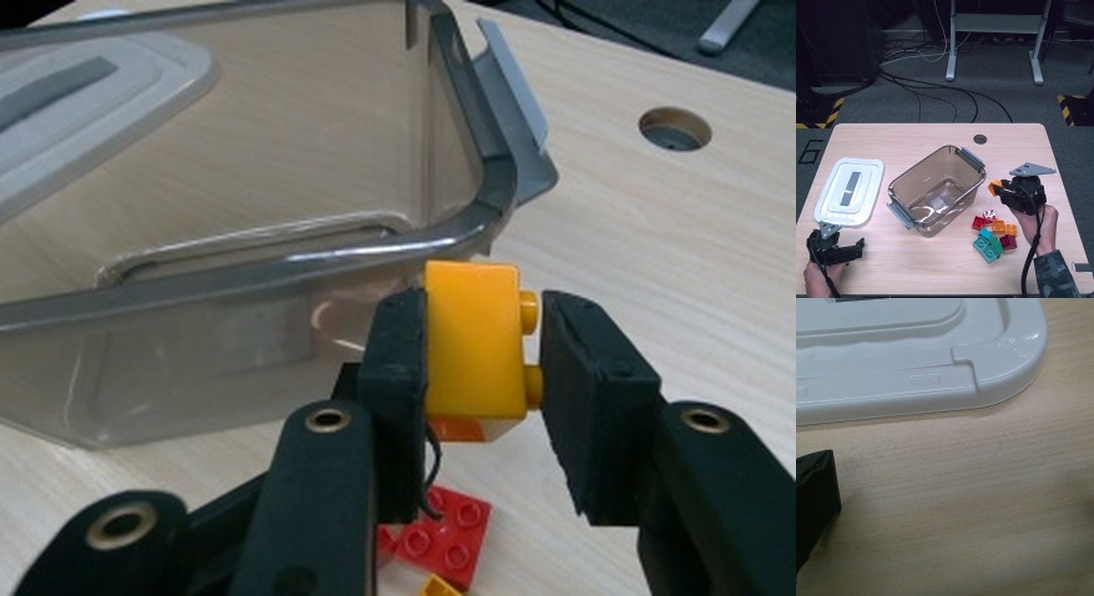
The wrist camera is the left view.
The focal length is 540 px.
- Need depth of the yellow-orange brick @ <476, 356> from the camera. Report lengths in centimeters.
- 10.1 cm
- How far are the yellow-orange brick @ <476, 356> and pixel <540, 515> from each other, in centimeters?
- 16.3 cm
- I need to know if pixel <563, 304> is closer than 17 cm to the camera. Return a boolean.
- true
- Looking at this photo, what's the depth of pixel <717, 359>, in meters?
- 0.265 m
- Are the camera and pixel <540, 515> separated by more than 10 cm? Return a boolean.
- true
